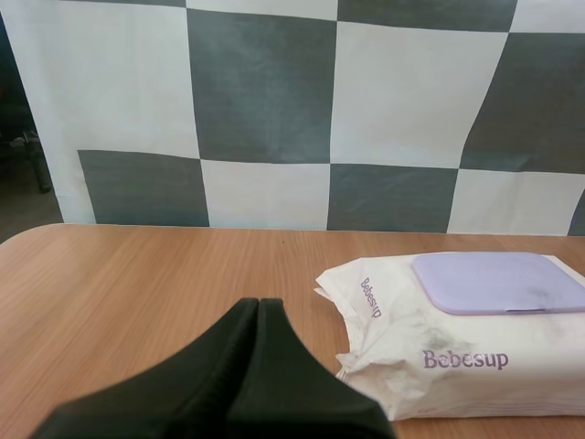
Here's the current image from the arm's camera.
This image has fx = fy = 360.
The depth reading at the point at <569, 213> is 43.9 cm.
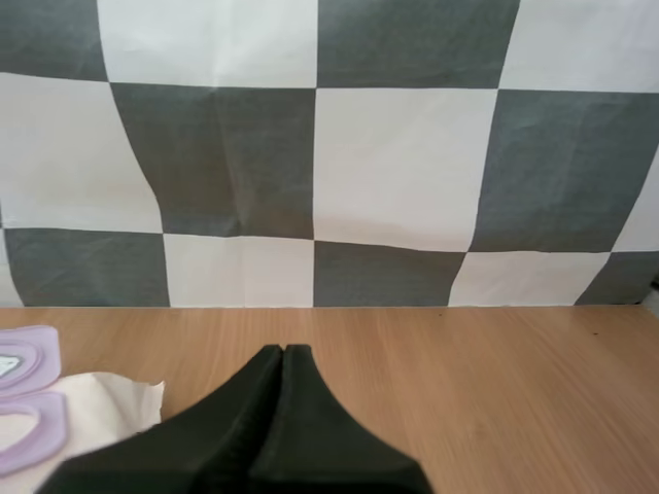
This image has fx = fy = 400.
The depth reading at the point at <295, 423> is 6.9 cm.
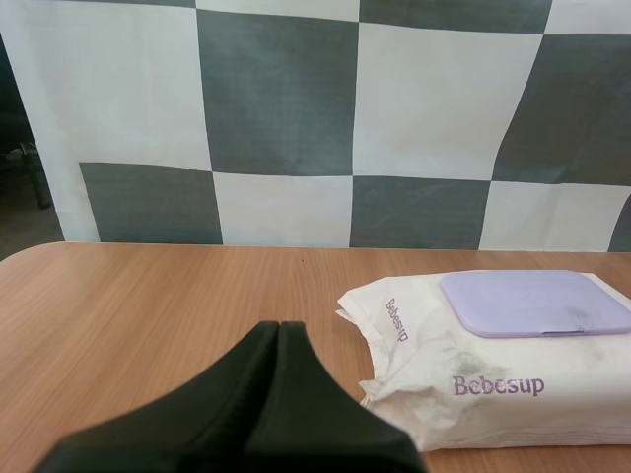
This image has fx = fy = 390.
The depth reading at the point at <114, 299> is 36.7 cm.
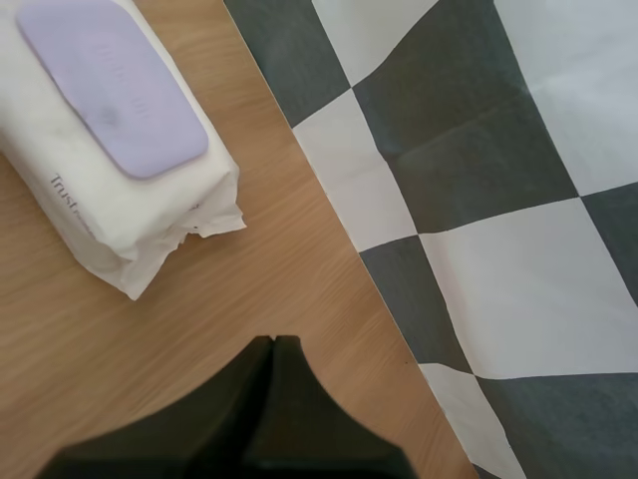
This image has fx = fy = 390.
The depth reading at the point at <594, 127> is 22.6 cm.
